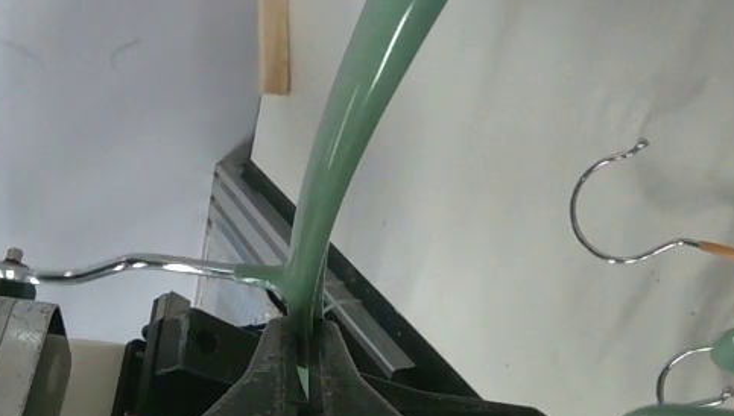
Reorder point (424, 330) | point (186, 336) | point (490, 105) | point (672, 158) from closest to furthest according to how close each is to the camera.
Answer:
point (186, 336) < point (672, 158) < point (490, 105) < point (424, 330)

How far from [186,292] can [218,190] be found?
14.9cm

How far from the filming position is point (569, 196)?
34.8cm

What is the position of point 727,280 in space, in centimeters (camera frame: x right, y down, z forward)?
(14.9, 3.0, 28.2)

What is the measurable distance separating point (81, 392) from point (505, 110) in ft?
0.914

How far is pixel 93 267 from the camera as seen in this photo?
2.360 feet

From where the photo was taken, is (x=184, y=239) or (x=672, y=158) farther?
(x=184, y=239)

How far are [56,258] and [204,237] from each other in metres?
0.170

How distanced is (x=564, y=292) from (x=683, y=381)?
7.3 centimetres

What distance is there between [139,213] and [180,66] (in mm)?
172

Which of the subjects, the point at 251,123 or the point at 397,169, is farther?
the point at 251,123

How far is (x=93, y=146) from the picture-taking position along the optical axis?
0.659m

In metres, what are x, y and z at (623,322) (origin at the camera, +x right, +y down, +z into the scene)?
(0.122, 0.056, 0.322)

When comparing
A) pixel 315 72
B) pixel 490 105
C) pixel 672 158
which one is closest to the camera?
pixel 672 158

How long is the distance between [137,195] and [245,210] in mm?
136

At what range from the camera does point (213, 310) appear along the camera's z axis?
0.753m

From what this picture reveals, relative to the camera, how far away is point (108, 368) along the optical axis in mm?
190

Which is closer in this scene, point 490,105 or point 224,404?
point 224,404

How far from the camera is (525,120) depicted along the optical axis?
1.219ft

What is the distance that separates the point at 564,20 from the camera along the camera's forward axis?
0.348 meters

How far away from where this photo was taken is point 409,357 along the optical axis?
1.533ft

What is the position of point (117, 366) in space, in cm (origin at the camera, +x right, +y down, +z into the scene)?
(-7.7, 4.9, 19.2)

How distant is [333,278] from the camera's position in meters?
0.542
